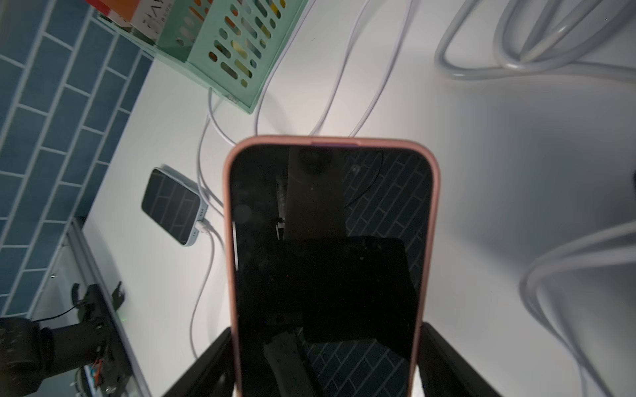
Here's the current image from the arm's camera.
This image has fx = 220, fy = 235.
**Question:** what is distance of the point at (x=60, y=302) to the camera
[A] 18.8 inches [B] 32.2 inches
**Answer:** A

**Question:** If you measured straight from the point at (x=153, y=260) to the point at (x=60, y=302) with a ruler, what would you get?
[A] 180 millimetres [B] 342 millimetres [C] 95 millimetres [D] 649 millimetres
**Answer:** B

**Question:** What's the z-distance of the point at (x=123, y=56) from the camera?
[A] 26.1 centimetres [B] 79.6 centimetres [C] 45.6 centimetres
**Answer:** C

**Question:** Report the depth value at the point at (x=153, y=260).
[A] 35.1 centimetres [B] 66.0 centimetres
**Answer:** A

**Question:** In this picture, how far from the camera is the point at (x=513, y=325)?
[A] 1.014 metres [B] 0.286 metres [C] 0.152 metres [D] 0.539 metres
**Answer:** C

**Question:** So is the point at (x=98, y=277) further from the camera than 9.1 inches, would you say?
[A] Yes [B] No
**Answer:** A

